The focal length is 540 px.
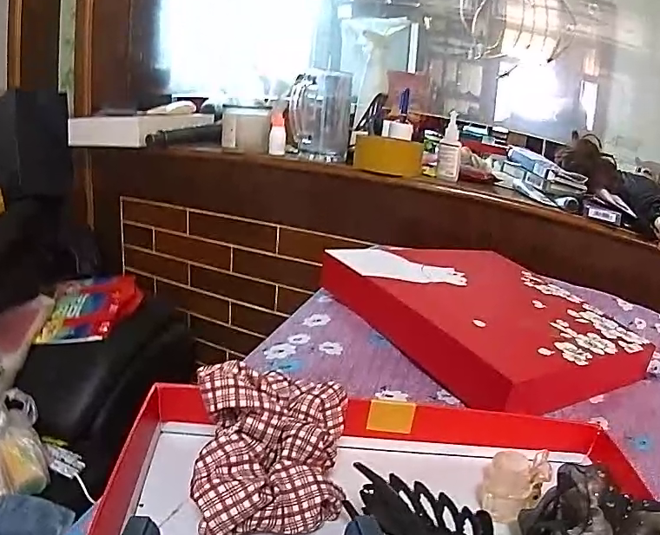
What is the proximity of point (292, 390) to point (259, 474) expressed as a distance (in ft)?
0.17

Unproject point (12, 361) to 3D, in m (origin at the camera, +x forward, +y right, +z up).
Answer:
(0.774, -0.531, -0.137)

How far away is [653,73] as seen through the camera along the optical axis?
0.79 metres

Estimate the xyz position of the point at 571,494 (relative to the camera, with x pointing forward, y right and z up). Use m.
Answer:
(0.189, 0.103, -0.086)

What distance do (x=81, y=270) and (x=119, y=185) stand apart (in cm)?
19.7

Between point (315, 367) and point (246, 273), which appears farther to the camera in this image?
point (246, 273)

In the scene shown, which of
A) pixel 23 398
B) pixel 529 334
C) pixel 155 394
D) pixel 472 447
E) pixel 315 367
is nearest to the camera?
pixel 155 394

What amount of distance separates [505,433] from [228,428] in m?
0.16

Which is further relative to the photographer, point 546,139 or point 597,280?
point 546,139

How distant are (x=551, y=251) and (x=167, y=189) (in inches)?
27.38

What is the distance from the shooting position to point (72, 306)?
904mm

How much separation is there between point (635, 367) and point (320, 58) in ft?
2.78

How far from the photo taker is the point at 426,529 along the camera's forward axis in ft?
0.59

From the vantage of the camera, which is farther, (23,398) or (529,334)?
(23,398)

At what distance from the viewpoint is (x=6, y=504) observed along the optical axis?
553mm

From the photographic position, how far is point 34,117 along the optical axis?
1.03 metres

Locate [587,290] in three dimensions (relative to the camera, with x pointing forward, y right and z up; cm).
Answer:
(62.8, 32.9, -1.4)

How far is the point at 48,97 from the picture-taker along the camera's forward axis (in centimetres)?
107.0

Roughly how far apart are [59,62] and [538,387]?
1.30m

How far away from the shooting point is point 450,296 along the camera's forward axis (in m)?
0.44

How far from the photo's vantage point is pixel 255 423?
0.21 meters

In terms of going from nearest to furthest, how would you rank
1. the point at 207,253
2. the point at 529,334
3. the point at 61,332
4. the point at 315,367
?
the point at 315,367 → the point at 529,334 → the point at 61,332 → the point at 207,253

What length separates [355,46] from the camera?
100.8 centimetres
